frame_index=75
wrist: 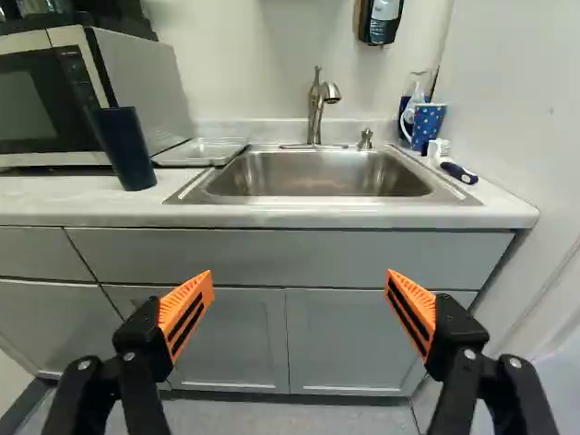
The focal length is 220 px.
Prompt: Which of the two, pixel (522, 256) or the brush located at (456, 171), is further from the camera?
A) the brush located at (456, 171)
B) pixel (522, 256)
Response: A

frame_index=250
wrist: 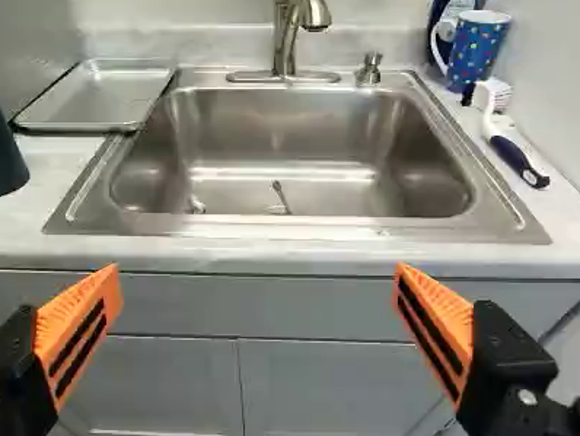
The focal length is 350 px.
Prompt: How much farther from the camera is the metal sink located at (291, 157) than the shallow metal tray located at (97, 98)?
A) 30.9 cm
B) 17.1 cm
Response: B

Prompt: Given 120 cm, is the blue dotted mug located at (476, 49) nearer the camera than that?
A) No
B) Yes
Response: B

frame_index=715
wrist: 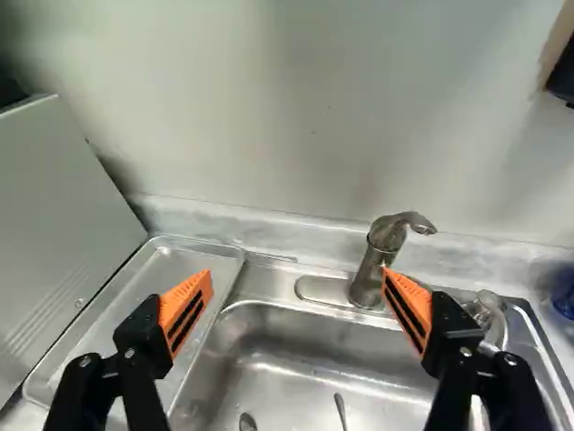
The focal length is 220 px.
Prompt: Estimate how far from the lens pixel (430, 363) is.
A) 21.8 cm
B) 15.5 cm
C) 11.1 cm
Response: C

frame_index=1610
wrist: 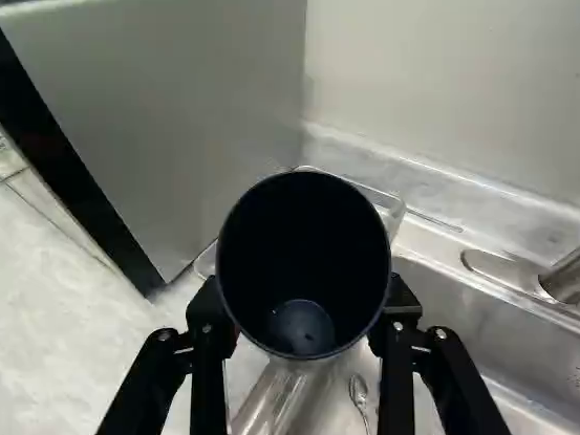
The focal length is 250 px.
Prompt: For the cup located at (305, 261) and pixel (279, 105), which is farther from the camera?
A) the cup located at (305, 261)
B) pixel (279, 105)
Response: B

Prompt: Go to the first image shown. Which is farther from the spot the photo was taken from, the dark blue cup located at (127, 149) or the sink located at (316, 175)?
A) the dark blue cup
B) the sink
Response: B

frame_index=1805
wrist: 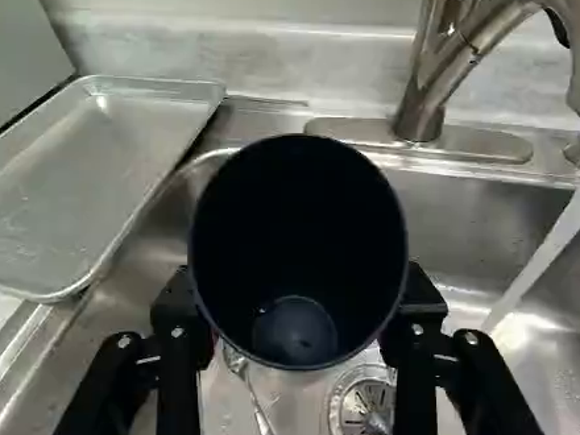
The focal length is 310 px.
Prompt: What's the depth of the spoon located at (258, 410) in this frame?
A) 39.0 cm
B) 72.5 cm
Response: A

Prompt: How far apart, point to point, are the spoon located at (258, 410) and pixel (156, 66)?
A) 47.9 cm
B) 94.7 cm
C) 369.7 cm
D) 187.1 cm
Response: A

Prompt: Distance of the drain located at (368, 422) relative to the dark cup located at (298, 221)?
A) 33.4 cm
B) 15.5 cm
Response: A

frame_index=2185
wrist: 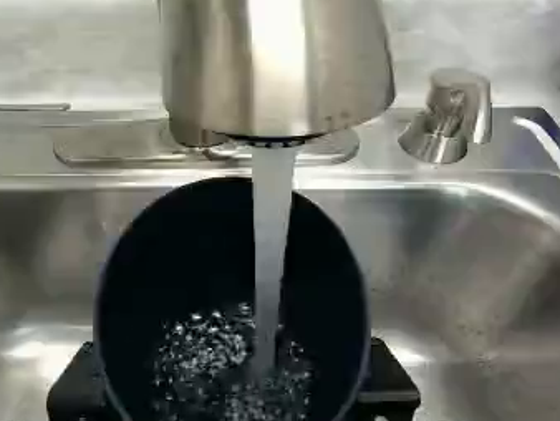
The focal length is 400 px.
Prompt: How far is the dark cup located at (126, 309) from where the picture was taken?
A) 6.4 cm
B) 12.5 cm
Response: B

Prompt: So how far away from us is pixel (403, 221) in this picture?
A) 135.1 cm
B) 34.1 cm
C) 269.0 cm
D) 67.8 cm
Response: B

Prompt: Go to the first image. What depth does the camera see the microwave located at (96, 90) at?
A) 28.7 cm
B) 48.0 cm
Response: B

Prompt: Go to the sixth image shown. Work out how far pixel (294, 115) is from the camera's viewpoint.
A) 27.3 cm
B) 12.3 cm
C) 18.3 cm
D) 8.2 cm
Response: D

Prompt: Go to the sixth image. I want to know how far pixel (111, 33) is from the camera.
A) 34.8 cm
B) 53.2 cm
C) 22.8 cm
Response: A

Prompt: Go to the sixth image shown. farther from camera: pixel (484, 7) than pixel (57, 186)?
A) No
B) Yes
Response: B

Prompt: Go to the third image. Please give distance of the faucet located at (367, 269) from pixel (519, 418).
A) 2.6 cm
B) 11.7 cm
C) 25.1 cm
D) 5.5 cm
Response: C

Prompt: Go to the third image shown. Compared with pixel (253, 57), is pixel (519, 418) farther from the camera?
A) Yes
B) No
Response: B

